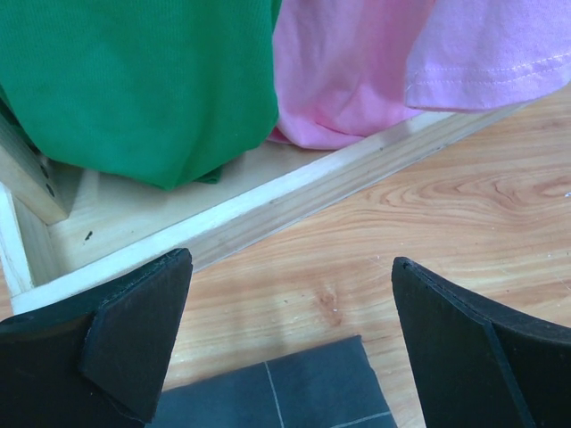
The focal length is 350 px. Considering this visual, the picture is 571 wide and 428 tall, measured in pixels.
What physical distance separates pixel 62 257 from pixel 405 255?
275 mm

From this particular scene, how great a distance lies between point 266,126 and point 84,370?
0.190 meters

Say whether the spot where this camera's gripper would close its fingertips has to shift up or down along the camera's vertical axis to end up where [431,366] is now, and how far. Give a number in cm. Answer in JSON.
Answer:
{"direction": "down", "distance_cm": 2.8}

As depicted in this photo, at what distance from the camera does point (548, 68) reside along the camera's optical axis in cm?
16.4

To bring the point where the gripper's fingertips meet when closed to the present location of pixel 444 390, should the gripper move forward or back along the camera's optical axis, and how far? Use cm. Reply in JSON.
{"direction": "back", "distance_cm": 5.2}

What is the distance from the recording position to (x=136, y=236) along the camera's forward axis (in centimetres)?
28.3

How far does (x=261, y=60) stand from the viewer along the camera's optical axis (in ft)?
0.610

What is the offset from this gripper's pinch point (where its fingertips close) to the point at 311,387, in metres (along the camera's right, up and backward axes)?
(0.014, -0.090, -0.071)

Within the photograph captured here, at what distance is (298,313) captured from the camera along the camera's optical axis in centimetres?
26.2

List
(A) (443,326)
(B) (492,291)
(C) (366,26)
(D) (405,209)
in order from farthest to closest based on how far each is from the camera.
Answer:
1. (D) (405,209)
2. (B) (492,291)
3. (C) (366,26)
4. (A) (443,326)

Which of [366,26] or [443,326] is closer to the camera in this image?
[443,326]

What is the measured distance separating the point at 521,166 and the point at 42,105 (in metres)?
0.407

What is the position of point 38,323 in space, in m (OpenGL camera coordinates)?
(-0.051, -0.022, -0.070)

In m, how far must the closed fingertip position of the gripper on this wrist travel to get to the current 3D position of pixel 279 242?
0.143

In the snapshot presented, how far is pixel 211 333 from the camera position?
251 mm

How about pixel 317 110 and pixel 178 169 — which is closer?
pixel 178 169

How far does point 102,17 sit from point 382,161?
225 mm

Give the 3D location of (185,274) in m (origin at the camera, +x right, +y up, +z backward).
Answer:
(-0.044, -0.024, -0.144)

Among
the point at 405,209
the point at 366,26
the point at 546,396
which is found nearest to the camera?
the point at 546,396

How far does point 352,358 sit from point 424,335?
0.446 ft

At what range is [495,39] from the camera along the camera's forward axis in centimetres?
16.1

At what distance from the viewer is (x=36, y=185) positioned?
0.814 ft

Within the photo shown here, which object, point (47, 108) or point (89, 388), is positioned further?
point (47, 108)

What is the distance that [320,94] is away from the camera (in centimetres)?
28.9

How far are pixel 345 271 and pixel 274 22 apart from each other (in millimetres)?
185

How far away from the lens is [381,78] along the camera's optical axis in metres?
0.296

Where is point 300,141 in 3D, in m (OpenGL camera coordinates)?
(0.008, 0.069, -0.319)
